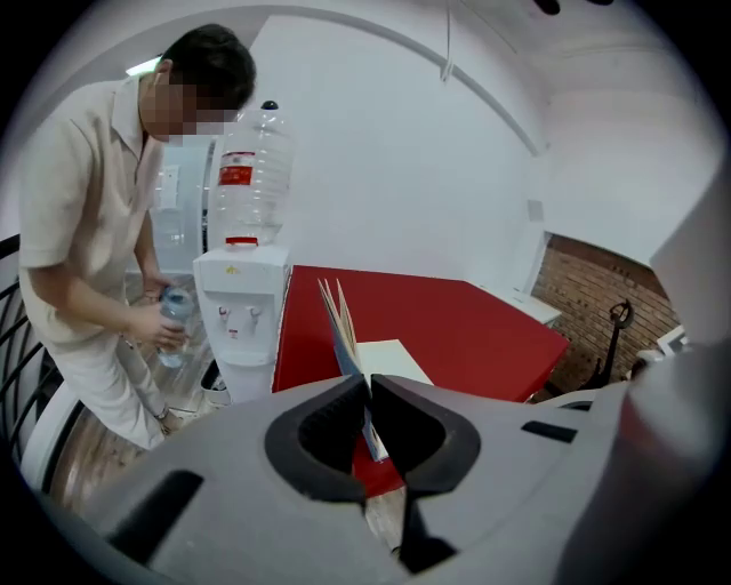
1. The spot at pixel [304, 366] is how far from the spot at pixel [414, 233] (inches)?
34.4
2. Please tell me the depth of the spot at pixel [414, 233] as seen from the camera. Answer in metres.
0.917
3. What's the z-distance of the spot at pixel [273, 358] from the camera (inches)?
24.9
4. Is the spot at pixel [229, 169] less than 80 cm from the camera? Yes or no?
yes
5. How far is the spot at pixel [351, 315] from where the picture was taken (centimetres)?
47.1
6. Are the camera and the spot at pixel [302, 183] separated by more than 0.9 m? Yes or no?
no
